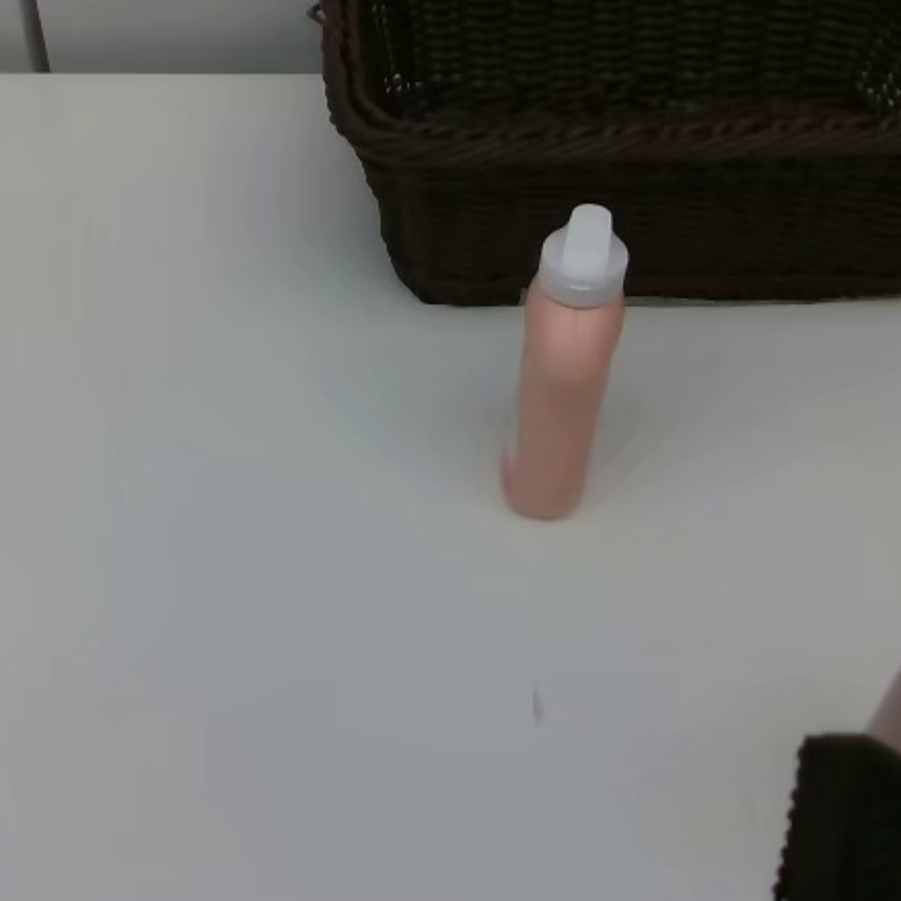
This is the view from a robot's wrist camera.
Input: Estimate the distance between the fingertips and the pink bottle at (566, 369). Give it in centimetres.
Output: 30
